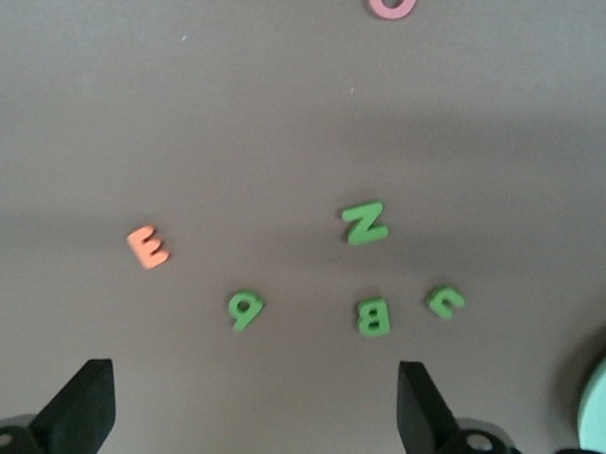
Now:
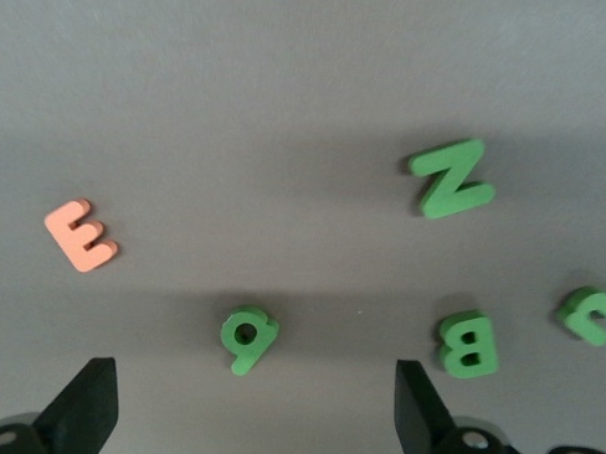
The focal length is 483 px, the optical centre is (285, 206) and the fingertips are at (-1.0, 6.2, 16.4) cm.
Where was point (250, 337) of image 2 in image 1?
[245, 308]
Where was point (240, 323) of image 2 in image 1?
[240, 300]
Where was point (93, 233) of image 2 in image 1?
[155, 245]
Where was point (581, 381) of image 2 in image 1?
[438, 339]
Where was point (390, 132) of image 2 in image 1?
[331, 194]
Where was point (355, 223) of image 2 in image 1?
[310, 245]
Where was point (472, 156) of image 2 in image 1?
[376, 211]
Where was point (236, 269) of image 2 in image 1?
[239, 269]
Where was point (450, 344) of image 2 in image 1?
[362, 316]
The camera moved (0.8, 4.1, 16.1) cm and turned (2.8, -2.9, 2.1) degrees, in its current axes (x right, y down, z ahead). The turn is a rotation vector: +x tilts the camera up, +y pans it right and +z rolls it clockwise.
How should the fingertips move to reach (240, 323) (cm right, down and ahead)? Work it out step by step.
Match in image 1: (240, 300)
Lens distortion: small
Corrected for the turn = (240, 300) rotated by (-2.8, 2.9, -2.1) degrees = (268, 326)
Parallax in x = 268 - 240 = 28 px
Pixels from centre = 268 - 285 = -17 px
Depth = (focal length * move right - pixels from centre * move ahead) / parallax = (483 * 0.8 - (-17) * 16.1) / 28 = (386.4 - (-273.7)) / 28 = 660.1 / 28 = 23.6 cm
Right of the camera = (x - centre x) * depth / focal length = (240 - 285) * 23.6 / 483 = -2.2 cm
Down from the camera = (y - centre y) * depth / focal length = (323 - 206) * 23.6 / 483 = 5.7 cm
From the fingertips = (right, down, depth) - fingertips = (-2.2, 5.7, 23.6) - (-1.0, 6.2, 16.4) = (-1.2, -0.5, 7.2) cm
Is that point where the fingertips would close? no
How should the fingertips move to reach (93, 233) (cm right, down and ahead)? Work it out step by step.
Match in image 1: (155, 245)
Lens distortion: small
Corrected for the turn = (155, 245) rotated by (-2.8, 2.9, -2.1) degrees = (182, 273)
Parallax in x = 182 - 93 = 89 px
Pixels from centre = 182 - 285 = -103 px
Depth = (focal length * move right - pixels from centre * move ahead) / parallax = (483 * 0.8 - (-103) * 16.1) / 89 = (386.4 - (-1658.3)) / 89 = 2044.7 / 89 = 23.0 cm
Right of the camera = (x - centre x) * depth / focal length = (93 - 285) * 23.0 / 483 = -9.1 cm
Down from the camera = (y - centre y) * depth / focal length = (233 - 206) * 23.0 / 483 = 1.3 cm
From the fingertips = (right, down, depth) - fingertips = (-9.1, 1.3, 23.0) - (-1.0, 6.2, 16.4) = (-8.1, -4.9, 6.6) cm
Is that point where the fingertips would close? no
